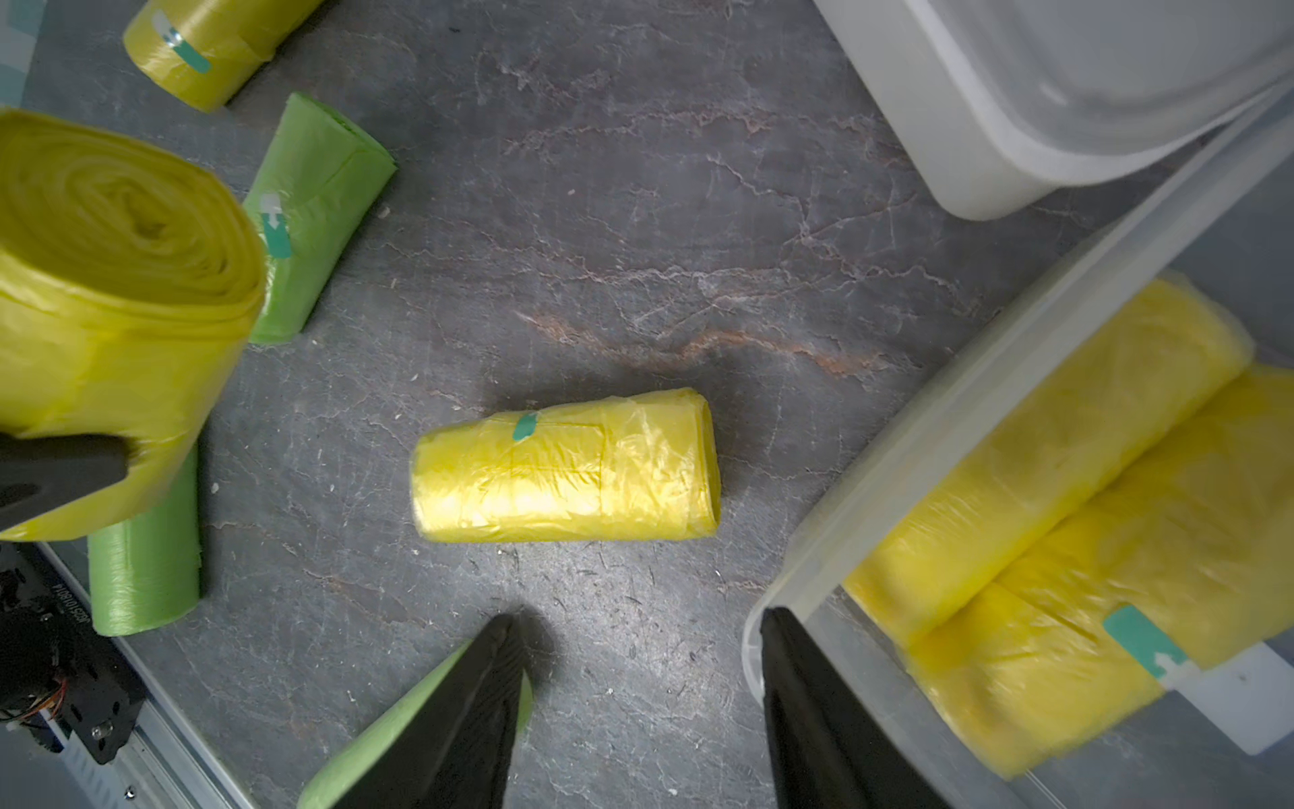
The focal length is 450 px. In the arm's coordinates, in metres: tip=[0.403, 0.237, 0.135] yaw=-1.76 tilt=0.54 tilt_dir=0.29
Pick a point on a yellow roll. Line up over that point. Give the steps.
Yellow roll: at (595, 470)
Where the gripper would land: (698, 534)
Offset right in the picture ≈ -0.042 m
Offset up in the picture ≈ 0.023 m
Picture right, in the arm's axes = (cos(yaw), sin(yaw)) = (cos(-1.76), sin(-1.76)) = (-0.188, -0.982)
Picture up, in the arm's axes = (-sin(yaw), cos(yaw)) = (0.982, -0.188)
Move = offset right × picture right + offset up × picture up = -0.042 × (-0.188, -0.982) + 0.023 × (0.982, -0.188) = (0.030, 0.037) m
New position = tip + move = (0.403, 0.237) + (0.030, 0.037) = (0.433, 0.274) m
Distance to move = √(0.030² + 0.037²) = 0.048 m
Lined up before the move (within 0.02 m)? 0.048 ≥ 0.02, so no
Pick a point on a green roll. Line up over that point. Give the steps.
Green roll: at (325, 172)
Where the gripper would land: (698, 534)
Offset right in the picture ≈ -0.197 m
Offset up in the picture ≈ 0.159 m
Picture right, in the arm's axes = (cos(yaw), sin(yaw)) = (cos(-1.76), sin(-1.76)) = (-0.188, -0.982)
Picture up, in the arm's axes = (-sin(yaw), cos(yaw)) = (0.982, -0.188)
Move = offset right × picture right + offset up × picture up = -0.197 × (-0.188, -0.982) + 0.159 × (0.982, -0.188) = (0.193, 0.164) m
New position = tip + move = (0.403, 0.237) + (0.193, 0.164) = (0.596, 0.401) m
Distance to move = √(0.193² + 0.164²) = 0.253 m
Lined up before the move (within 0.02 m)? 0.253 ≥ 0.02, so no
